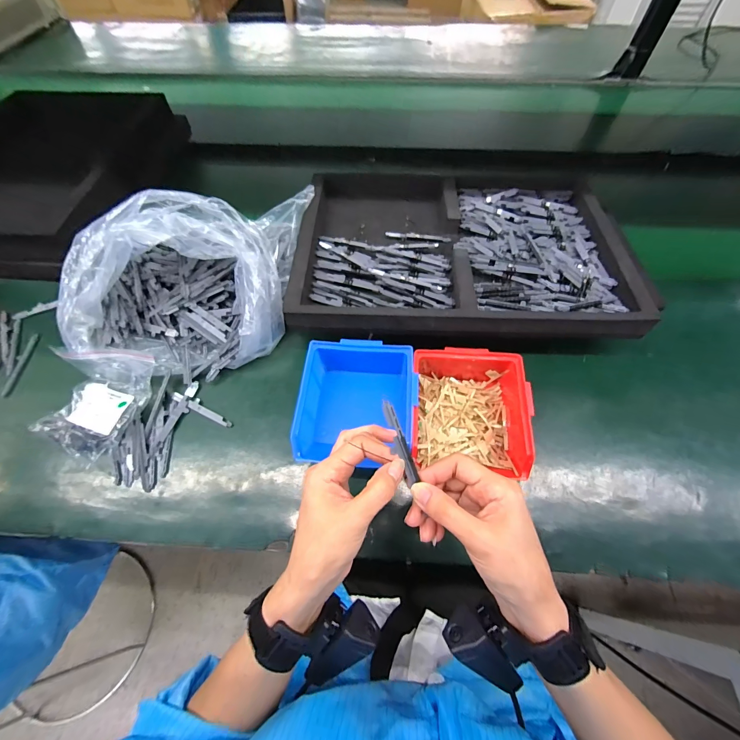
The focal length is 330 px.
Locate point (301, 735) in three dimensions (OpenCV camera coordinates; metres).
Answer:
(-0.047, 0.253, 0.230)

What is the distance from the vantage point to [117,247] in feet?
1.188

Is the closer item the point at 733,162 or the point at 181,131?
the point at 181,131

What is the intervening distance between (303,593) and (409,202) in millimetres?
528

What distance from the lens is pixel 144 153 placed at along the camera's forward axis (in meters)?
0.648

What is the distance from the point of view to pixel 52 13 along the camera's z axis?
1027 mm

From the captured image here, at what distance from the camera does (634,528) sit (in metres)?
0.354

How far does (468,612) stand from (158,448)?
0.370 m

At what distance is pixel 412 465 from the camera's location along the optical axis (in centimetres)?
25.9

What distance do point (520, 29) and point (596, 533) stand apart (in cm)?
132.8

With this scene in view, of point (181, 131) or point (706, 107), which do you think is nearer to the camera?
point (181, 131)

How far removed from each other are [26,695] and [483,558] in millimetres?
1255

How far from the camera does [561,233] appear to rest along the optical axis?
0.469 m

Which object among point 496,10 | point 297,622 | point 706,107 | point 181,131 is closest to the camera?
point 297,622

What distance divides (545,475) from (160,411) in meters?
0.469

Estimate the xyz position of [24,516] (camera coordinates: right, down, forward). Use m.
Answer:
(-0.395, 0.167, 0.380)

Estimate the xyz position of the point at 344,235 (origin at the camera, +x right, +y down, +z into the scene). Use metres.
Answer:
(-0.037, -0.197, 0.486)

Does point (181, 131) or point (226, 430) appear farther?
point (181, 131)

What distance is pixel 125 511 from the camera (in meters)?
0.365

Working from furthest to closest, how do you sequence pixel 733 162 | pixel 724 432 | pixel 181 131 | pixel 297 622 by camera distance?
1. pixel 733 162
2. pixel 181 131
3. pixel 724 432
4. pixel 297 622

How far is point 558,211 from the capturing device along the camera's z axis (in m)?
0.505

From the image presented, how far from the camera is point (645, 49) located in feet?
2.404

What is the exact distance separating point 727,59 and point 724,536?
4.450 feet
